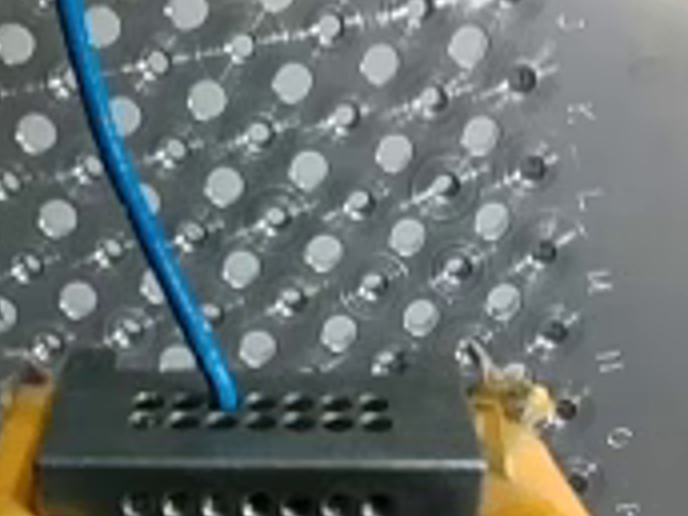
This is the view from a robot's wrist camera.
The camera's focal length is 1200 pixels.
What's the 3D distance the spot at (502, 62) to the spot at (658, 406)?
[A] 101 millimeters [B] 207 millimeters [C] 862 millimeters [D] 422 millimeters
A
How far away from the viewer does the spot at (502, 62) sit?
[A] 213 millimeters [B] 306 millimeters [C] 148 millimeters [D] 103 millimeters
B
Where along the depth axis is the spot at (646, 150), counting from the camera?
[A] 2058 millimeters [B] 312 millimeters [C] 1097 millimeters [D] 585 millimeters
B
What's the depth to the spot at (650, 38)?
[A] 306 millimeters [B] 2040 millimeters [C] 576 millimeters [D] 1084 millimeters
A
